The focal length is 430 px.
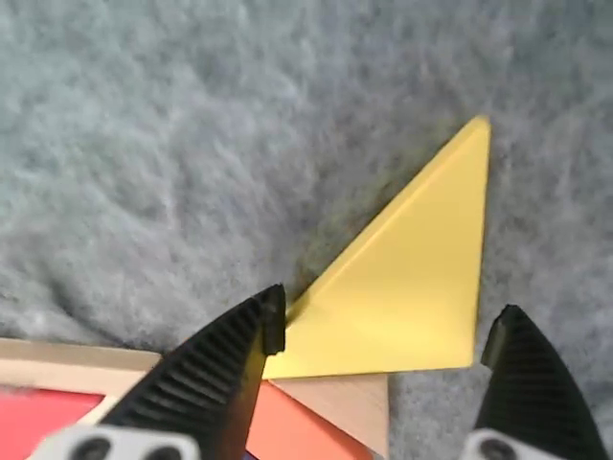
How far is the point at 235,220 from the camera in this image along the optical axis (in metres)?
0.120

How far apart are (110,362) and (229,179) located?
0.066 meters

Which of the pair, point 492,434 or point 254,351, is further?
point 254,351

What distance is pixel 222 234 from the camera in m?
0.121

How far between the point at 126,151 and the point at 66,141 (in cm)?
1.6

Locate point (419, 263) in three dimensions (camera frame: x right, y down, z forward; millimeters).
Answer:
(30, 10, 111)

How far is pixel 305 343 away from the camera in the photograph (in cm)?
12.3

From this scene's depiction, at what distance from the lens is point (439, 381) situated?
0.136m

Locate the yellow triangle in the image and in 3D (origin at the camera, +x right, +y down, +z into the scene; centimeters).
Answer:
(413, 278), at (2.9, 1.4, 11.3)

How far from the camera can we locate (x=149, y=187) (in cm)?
11.7

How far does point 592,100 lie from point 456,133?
32 millimetres

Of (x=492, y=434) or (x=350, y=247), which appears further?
(x=350, y=247)

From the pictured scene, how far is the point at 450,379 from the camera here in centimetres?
13.5

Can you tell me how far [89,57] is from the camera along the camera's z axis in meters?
0.106

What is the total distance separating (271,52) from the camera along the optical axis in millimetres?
104

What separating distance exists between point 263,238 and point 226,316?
25 millimetres

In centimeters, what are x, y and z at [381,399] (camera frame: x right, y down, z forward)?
(2.5, 5.4, 13.6)

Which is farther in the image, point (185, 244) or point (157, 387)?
point (185, 244)
